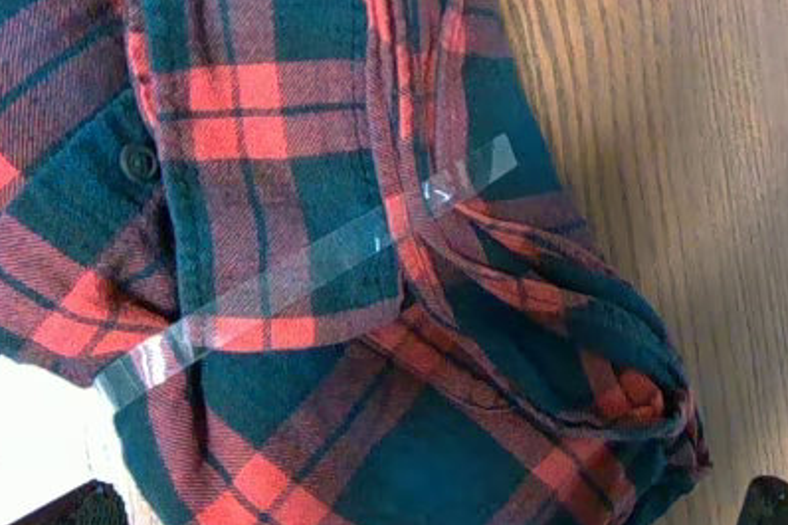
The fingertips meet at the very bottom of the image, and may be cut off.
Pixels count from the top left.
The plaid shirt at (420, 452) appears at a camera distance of 20 centimetres.
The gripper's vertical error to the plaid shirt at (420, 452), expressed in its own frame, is 6 centimetres down.
